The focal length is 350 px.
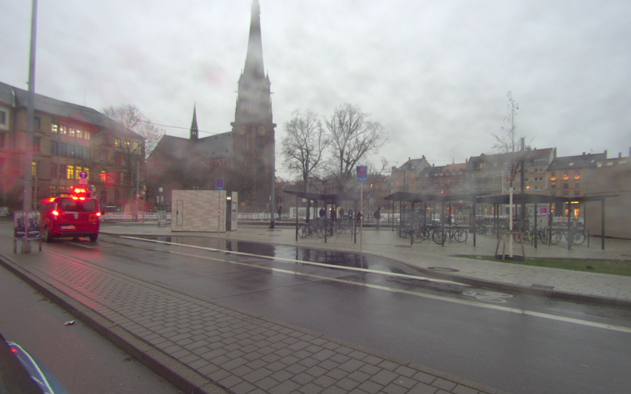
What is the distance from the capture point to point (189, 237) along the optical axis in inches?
790

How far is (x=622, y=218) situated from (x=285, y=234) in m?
21.1

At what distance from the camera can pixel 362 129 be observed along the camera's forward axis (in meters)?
64.9

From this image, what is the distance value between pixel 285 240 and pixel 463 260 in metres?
9.46

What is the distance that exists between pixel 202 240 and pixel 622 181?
1052 inches

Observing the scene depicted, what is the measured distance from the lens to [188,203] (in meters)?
23.5

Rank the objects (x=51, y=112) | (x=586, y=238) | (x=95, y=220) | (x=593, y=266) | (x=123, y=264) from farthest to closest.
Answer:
1. (x=51, y=112)
2. (x=586, y=238)
3. (x=95, y=220)
4. (x=593, y=266)
5. (x=123, y=264)

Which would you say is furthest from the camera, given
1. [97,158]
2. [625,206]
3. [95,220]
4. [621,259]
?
[97,158]

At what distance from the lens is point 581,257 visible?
1377 cm

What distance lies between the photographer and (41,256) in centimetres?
1003

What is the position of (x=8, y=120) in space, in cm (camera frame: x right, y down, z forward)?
(-5591, -1352, 6382)

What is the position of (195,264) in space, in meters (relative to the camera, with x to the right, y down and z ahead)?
(-7.91, 4.30, 23.08)

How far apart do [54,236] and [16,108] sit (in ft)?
226

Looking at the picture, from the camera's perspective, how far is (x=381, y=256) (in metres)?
11.9

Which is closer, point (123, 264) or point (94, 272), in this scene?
point (94, 272)

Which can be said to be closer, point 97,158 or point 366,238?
point 366,238

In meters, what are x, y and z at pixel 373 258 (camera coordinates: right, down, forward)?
(1.87, 1.94, 11.31)

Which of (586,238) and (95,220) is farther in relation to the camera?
(586,238)

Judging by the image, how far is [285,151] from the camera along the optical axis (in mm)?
62322

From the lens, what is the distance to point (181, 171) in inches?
2961

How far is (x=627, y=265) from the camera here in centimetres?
1232

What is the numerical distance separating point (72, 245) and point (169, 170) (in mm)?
54854

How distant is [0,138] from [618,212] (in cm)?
8643
